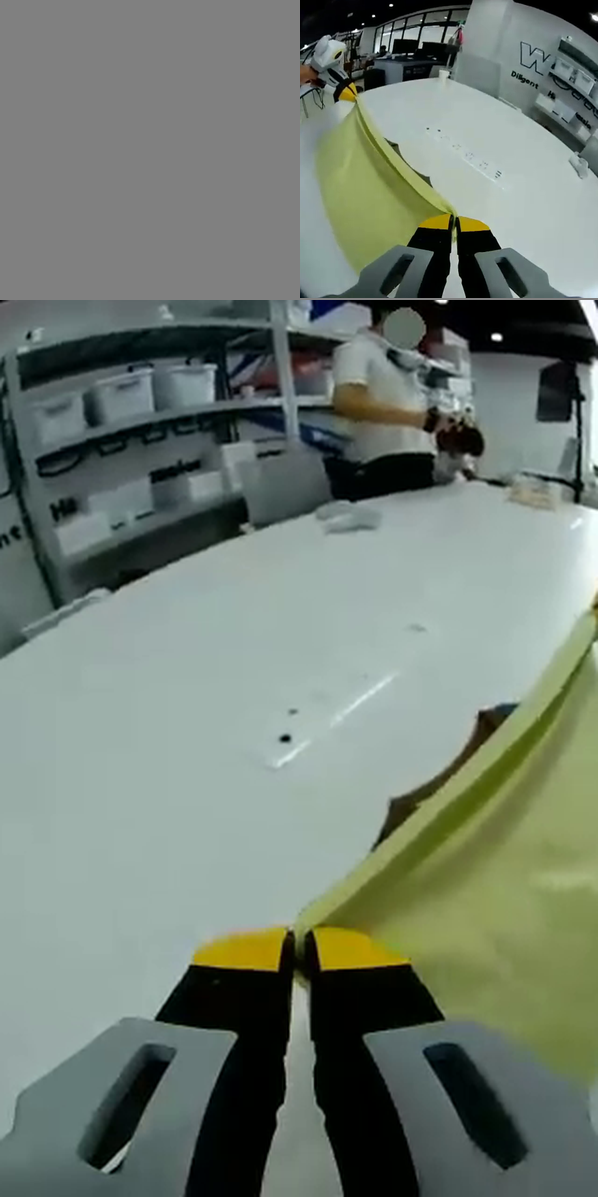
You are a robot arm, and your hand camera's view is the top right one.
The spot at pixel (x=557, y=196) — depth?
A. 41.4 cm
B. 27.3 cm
B.

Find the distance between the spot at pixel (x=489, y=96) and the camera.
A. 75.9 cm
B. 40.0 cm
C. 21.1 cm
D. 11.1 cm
A.

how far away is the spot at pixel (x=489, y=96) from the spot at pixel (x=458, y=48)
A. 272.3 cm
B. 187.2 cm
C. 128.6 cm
B.

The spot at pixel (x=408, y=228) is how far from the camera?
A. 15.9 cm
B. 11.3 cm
A.

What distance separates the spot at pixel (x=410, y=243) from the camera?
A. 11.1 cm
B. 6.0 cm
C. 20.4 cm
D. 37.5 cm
B.

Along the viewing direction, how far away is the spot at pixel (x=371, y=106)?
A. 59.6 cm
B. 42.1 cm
B.

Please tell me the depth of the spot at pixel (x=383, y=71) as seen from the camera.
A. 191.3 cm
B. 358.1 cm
A.

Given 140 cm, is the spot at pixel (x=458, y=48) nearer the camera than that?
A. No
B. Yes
A.

